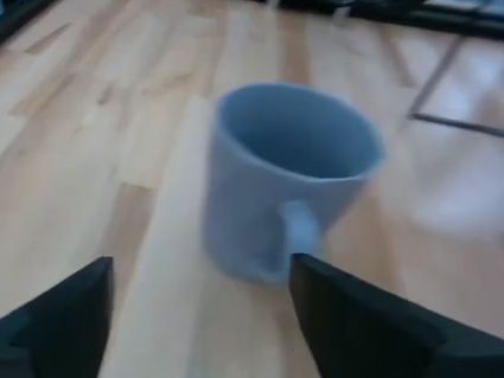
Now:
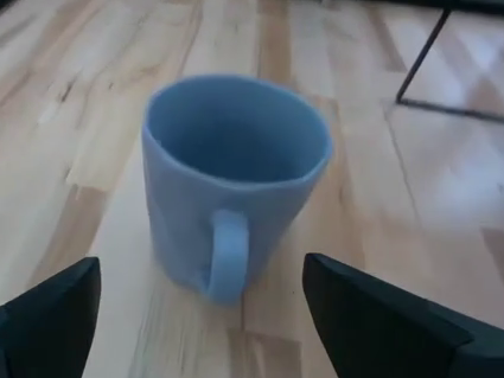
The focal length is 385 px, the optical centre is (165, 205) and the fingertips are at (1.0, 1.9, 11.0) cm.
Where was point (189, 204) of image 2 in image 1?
[259, 196]
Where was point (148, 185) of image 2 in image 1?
[208, 181]
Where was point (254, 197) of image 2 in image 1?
[322, 190]
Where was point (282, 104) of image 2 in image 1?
[333, 111]
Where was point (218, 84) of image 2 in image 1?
[280, 92]
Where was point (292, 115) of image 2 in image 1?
[345, 121]
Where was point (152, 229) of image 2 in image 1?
[204, 223]
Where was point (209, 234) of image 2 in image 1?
[278, 224]
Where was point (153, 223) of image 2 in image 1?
[208, 217]
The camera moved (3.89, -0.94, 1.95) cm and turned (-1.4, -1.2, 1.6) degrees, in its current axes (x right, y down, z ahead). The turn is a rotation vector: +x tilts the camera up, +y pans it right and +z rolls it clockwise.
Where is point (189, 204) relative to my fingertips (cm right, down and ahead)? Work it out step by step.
Same point in image 1: (259, 196)
Lens distortion: small
Without the rotation = (259, 196) rotated by (1.4, 1.2, -1.6) degrees = (267, 184)
Disparity in x = 267 − 189 = 78 px
Pixels from centre = 267 − 165 = 102 px
Depth = (focal length × move right − pixels from centre × move ahead) ÷ disparity = (385 × 3.89 − 102 × 1.95) ÷ 78 = (1497.65 − 198.9) ÷ 78 = 1298.75 ÷ 78 = 16.7 cm
Right of the camera = (x − centre x) × depth ÷ focal length = (189 − 165) × 16.7 ÷ 385 = 1.0 cm
Down from the camera = (y − centre y) × depth ÷ focal length = (204 − 205) × 16.7 ÷ 385 = 0.0 cm
Offset = (right, down, depth) − fingertips = (1.0, 0.0, 16.7) − (1.0, 1.9, 11.0) = (0.0, -1.9, 5.7) cm
Between the fingers? no
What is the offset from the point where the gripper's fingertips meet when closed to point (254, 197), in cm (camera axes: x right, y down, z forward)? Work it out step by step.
Same point in image 1: (322, 190)
Lens distortion: small
Without the rotation = (322, 190) rotated by (1.4, 1.2, -1.6) degrees = (331, 176)
Disparity in x = 331 − 254 = 77 px
Pixels from centre = 331 − 165 = 166 px
Depth = (focal length × move right − pixels from centre × move ahead) ÷ disparity = (385 × 3.89 − 166 × 1.95) ÷ 77 = (1497.65 − 323.7) ÷ 77 = 1173.95 ÷ 77 = 15.2 cm
Right of the camera = (x − centre x) × depth ÷ focal length = (254 − 165) × 15.2 ÷ 385 = 3.5 cm
Down from the camera = (y − centre y) × depth ÷ focal length = (197 − 205) × 15.2 ÷ 385 = -0.3 cm
Offset = (right, down, depth) − fingertips = (3.5, -0.3, 15.2) − (1.0, 1.9, 11.0) = (2.5, -2.2, 4.2) cm
Between the fingers? no
